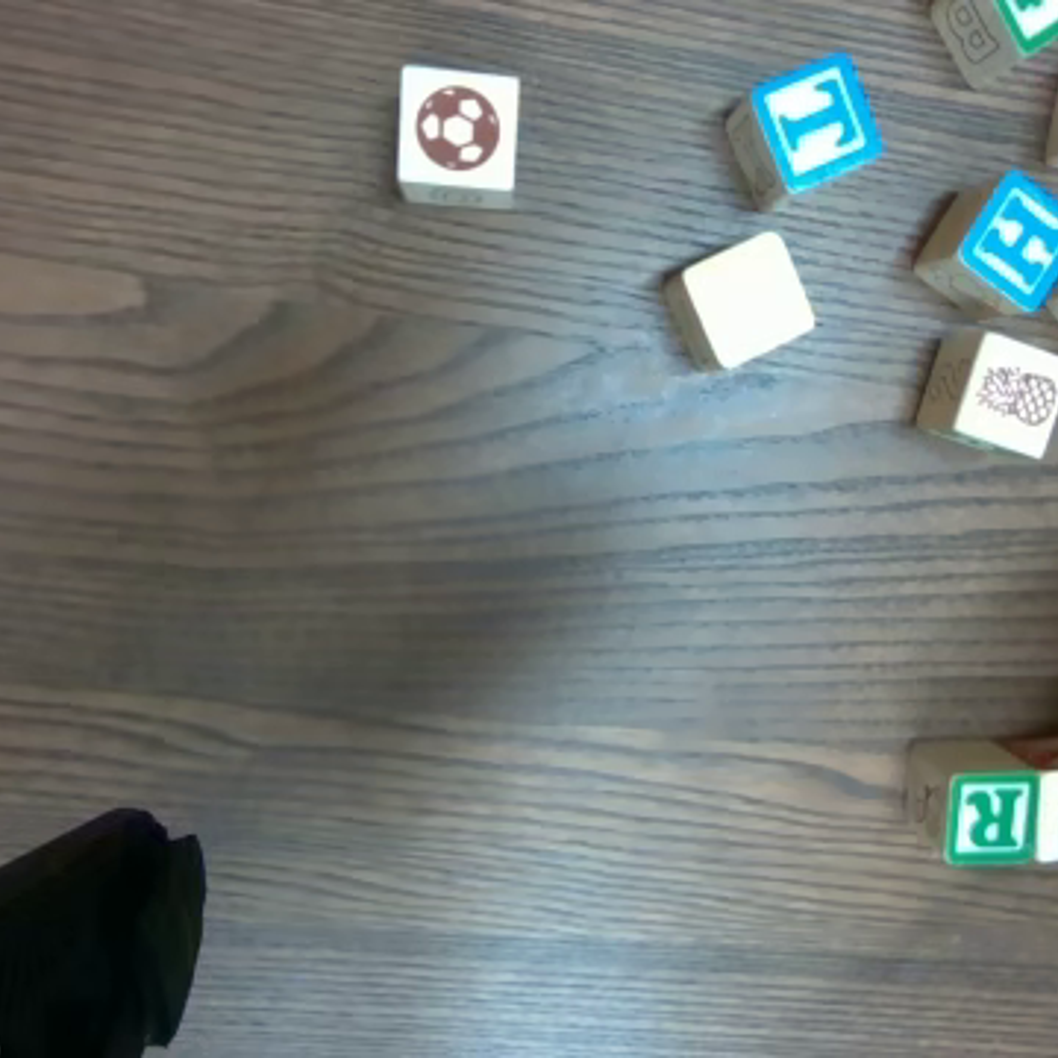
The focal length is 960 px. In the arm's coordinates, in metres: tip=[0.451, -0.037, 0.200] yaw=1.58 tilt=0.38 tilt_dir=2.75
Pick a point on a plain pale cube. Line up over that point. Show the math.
Plain pale cube: at (736, 295)
Going straight down, the gripper lands at: (532, 570)
Error right in the image ≈ 0.054 m
Error up in the image ≈ 0.081 m
Image right, in the arm's axes = (cos(yaw), sin(yaw)) = (cos(1.58), sin(1.58)) = (-0.009, 1.000)
Image up, in the arm's axes = (-sin(yaw), cos(yaw)) = (-1.000, -0.009)
Move = error right * image right + error up * image up = 0.054 * (-0.009, 1.000) + 0.081 * (-1.000, -0.009) = (-0.081, 0.053) m
Target = tip + move = (0.451, -0.037) + (-0.081, 0.053) = (0.370, 0.016) m
Distance to move = sqrt((-0.081)^2 + 0.053^2) = 0.097 m
Lined up before the move (within 0.02 m)? 0.097 >= 0.02, so no
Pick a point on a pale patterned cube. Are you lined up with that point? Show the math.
Pale patterned cube: at (454, 104)
Going straight down, the gripper lands at: (532, 570)
Error right in the image ≈ -0.022 m
Error up in the image ≈ 0.127 m
Image right, in the arm's axes = (cos(yaw), sin(yaw)) = (cos(1.58), sin(1.58)) = (-0.009, 1.000)
Image up, in the arm's axes = (-sin(yaw), cos(yaw)) = (-1.000, -0.009)
Move = error right * image right + error up * image up = -0.022 * (-0.009, 1.000) + 0.127 * (-1.000, -0.009) = (-0.127, -0.023) m
Target = tip + move = (0.451, -0.037) + (-0.127, -0.023) = (0.324, -0.060) m
Distance to move = sqrt((-0.127)^2 + (-0.023)^2) = 0.129 m
Lined up (within 0.02 m)? 0.129 >= 0.02, so no
